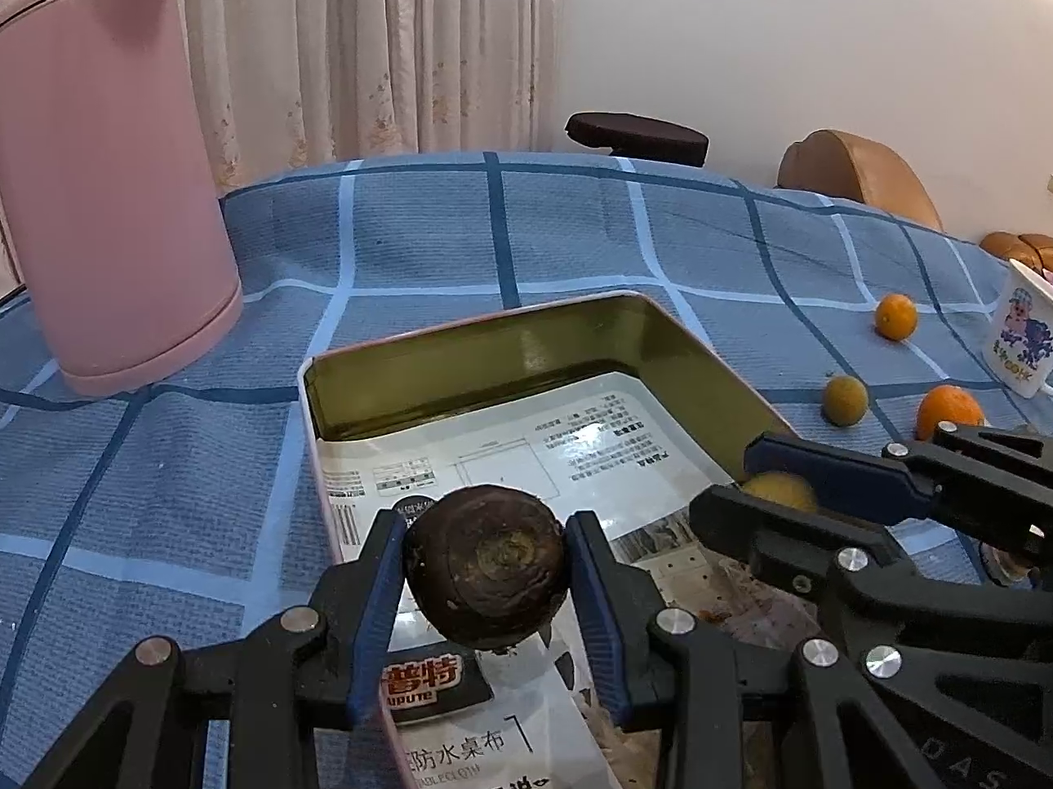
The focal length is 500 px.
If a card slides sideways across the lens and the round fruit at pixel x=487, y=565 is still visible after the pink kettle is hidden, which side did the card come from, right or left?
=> Left.
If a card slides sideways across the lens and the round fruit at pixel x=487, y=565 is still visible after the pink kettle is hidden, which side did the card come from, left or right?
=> Left.
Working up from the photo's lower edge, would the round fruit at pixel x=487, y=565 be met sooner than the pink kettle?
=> Yes.
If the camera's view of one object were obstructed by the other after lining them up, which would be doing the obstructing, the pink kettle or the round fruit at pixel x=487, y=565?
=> The round fruit.
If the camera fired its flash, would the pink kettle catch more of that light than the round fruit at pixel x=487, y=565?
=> No.
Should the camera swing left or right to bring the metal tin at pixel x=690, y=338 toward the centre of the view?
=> Right.
